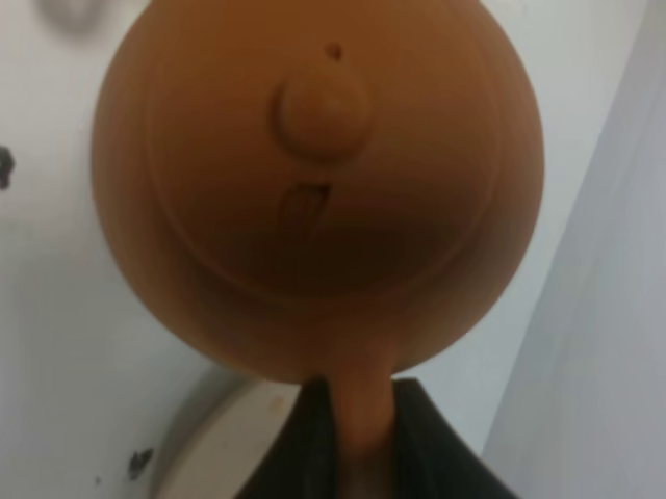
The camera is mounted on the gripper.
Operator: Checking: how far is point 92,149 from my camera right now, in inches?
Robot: 6.4
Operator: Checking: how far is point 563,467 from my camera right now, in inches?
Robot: 16.5
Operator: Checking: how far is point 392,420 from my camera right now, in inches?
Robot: 4.0
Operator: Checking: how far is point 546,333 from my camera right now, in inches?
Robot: 17.4
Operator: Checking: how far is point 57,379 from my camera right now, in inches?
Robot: 6.9
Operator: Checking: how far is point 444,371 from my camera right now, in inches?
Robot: 13.8
